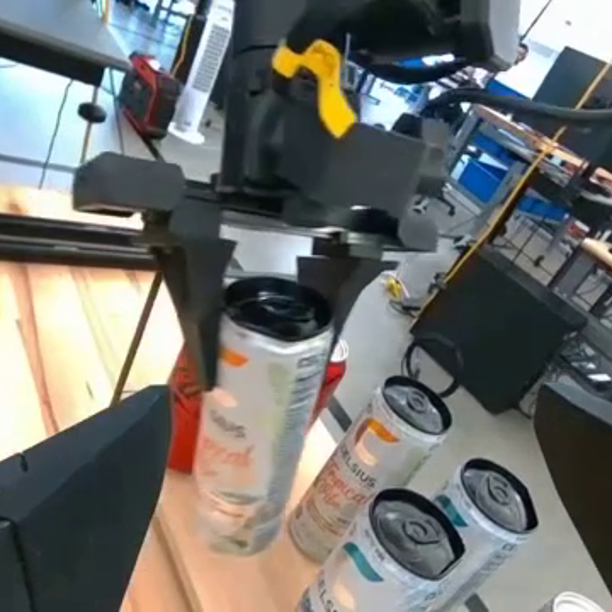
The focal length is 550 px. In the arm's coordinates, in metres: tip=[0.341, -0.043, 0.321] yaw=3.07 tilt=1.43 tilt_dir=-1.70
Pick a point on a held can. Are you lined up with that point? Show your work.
Held can: at (245, 442)
Where the gripper would land, going straight down: below the picture
Offset right in the picture ~ 0.009 m
Offset up in the picture ~ 0.117 m
Picture right, in the arm's axes = (cos(yaw), sin(yaw)) = (cos(3.07), sin(3.07)) = (-0.997, 0.072)
Picture up, in the arm's axes = (-sin(yaw), cos(yaw)) = (-0.072, -0.997)
Move = offset right * picture right + offset up * picture up = 0.009 * (-0.997, 0.072) + 0.117 * (-0.072, -0.997) = (-0.017, -0.116) m
Goal = tip + move = (0.341, -0.043) + (-0.017, -0.116) = (0.324, -0.159) m
Distance to move = sqrt((-0.017)**2 + (-0.116)**2) = 0.117 m
Lined up (within 0.02 m)? 0.117 >= 0.02, so no
